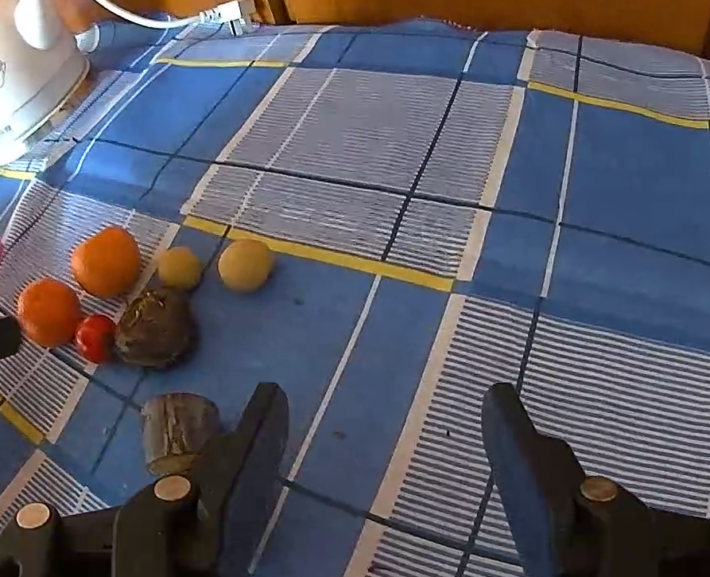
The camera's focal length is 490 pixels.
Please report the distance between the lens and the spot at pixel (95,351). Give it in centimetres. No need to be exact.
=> Somewhere near 23 centimetres.
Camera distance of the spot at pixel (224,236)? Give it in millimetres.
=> It's 270 millimetres away.
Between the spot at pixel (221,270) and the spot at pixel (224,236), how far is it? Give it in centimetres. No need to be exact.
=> 4 centimetres or so.
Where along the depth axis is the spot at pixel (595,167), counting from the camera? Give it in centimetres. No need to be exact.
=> That's 24 centimetres.
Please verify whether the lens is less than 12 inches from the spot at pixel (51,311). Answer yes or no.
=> yes
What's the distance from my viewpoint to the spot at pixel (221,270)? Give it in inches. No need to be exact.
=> I'd say 9 inches.
